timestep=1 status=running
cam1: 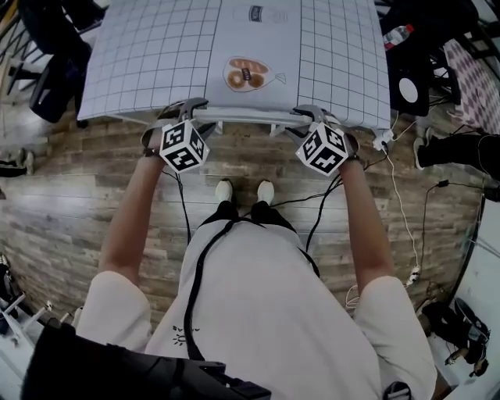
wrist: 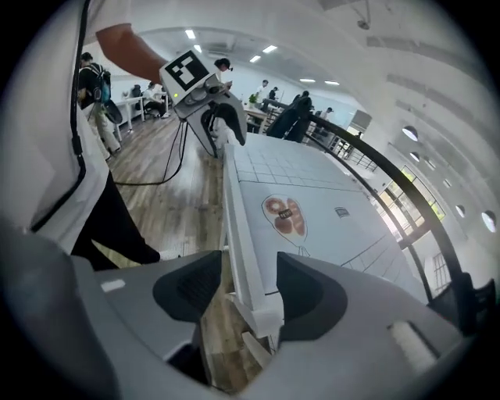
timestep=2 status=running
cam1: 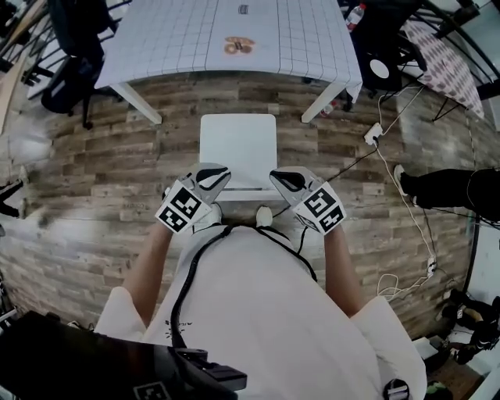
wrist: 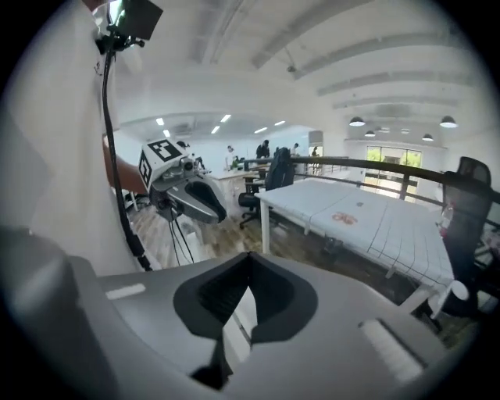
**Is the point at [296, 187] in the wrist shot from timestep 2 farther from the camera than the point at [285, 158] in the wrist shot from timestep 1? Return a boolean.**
true

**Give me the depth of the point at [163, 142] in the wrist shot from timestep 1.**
around 73.1 inches

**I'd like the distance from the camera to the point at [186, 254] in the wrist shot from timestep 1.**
around 32.0 inches

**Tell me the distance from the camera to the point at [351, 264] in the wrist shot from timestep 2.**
around 36.1 inches

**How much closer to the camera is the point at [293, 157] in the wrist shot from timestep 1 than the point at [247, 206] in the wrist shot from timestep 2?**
44.1 inches

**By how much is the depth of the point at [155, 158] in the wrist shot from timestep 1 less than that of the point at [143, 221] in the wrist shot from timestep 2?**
28.9 inches

